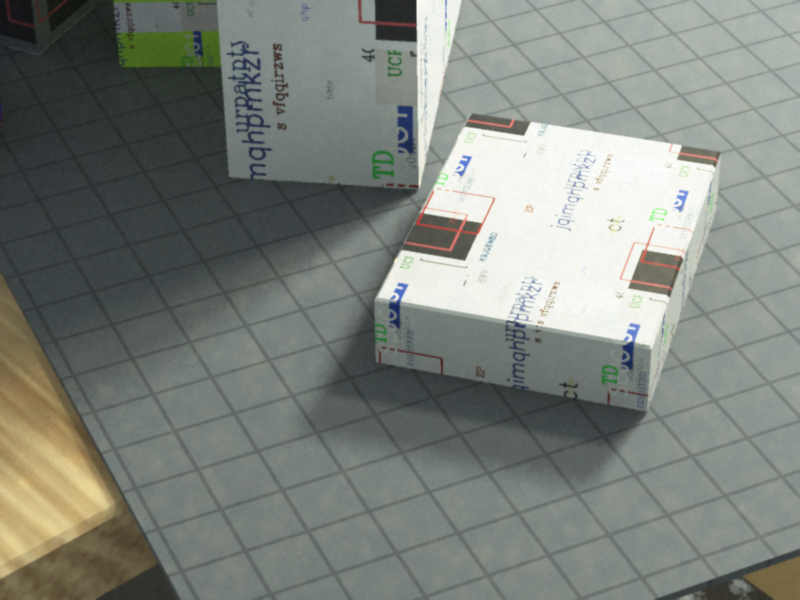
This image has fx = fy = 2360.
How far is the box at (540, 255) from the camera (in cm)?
64.6
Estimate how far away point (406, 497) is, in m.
0.59
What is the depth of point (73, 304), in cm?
65.3
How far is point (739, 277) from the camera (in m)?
0.66
